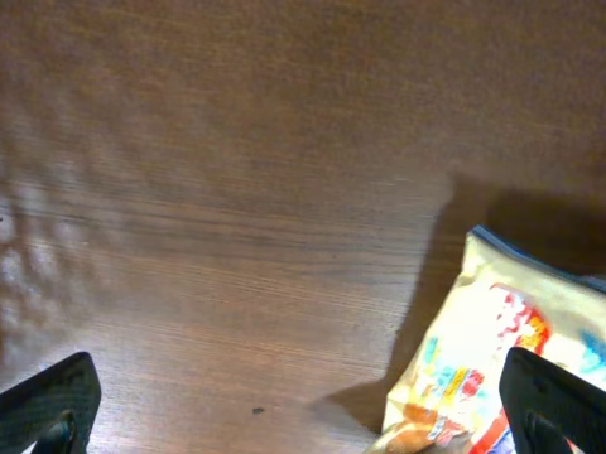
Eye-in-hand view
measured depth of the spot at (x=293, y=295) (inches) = 10.0
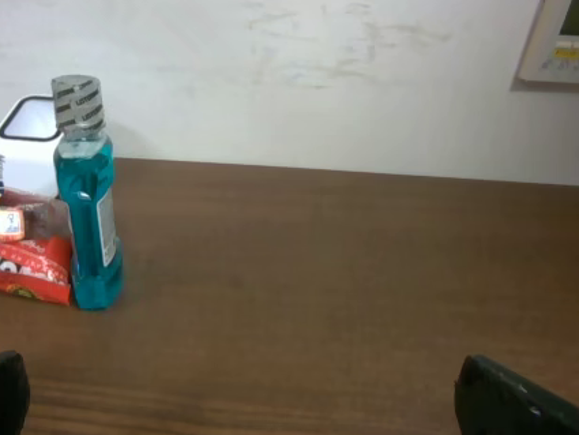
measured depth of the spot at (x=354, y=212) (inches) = 21.4
